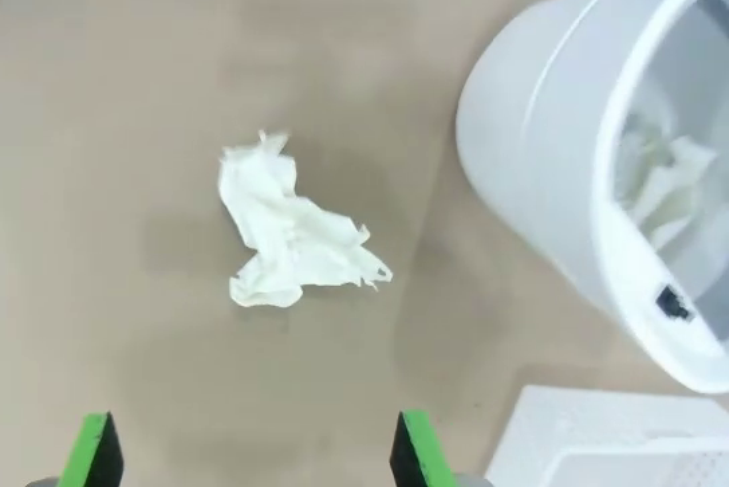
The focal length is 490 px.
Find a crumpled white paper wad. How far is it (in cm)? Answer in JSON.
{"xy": [295, 236], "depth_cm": 22.8}
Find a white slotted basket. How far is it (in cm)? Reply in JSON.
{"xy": [622, 464], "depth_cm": 31.9}
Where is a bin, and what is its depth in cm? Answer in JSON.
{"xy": [602, 163], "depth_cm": 10.0}
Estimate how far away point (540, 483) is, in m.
0.226
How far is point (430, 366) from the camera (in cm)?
27.8
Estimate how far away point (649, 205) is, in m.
0.196
